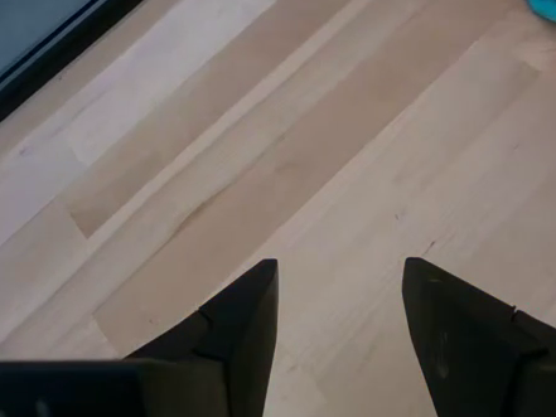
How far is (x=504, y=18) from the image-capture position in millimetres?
269

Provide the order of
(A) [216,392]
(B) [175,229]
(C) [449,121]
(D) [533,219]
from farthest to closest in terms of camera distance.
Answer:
(B) [175,229], (C) [449,121], (D) [533,219], (A) [216,392]

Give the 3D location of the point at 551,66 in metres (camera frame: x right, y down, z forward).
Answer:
(0.175, -0.091, 0.250)

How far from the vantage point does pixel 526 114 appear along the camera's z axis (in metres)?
0.244

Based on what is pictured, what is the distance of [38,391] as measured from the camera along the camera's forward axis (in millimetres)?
35

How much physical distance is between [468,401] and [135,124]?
0.302 metres

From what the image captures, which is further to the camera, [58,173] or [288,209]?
[58,173]

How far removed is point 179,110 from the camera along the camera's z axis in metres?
0.310

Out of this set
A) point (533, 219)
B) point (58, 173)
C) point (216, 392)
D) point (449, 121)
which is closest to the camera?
point (216, 392)

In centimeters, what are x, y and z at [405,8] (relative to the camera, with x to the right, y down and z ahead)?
(9.3, -14.6, 29.1)

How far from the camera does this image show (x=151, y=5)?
0.353 metres

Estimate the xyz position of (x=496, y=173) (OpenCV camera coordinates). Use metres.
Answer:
(0.131, -0.021, 0.237)

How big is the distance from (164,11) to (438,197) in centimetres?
27.0

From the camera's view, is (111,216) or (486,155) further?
(111,216)

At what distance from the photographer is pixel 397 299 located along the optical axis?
22.8 centimetres

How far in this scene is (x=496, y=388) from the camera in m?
0.059

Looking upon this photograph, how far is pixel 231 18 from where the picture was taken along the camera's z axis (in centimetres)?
32.7

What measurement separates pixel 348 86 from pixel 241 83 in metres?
0.079

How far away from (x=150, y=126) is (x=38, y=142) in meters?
0.098

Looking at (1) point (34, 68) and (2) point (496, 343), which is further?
(1) point (34, 68)

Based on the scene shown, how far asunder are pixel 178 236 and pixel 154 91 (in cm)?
12.2

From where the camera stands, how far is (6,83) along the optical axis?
0.338 meters

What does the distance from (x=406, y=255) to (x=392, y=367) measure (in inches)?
2.48
